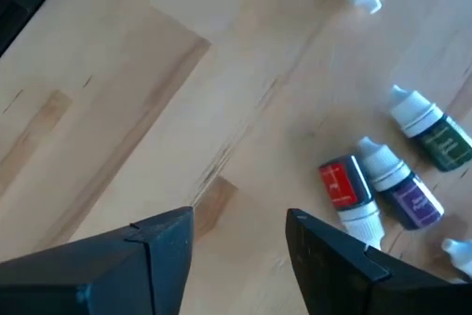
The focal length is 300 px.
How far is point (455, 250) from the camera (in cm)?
14.0
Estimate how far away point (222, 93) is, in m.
0.163
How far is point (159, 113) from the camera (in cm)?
16.3
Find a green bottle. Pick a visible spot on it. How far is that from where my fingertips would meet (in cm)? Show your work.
Where the fingertips would meet: at (245, 219), depth ≈ 10.9 cm
Green bottle: at (429, 127), depth ≈ 14.1 cm
Ahead = object depth - fingertip depth = 14.1 - 10.9 = 3.2 cm
Right of the fingertips ≈ 9.0 cm
Down from the fingertips ≈ -3.7 cm
Distance = √(ahead² + right² + down²) = √(3.2² + 9.0² + (-3.7)²) = 10.2 cm
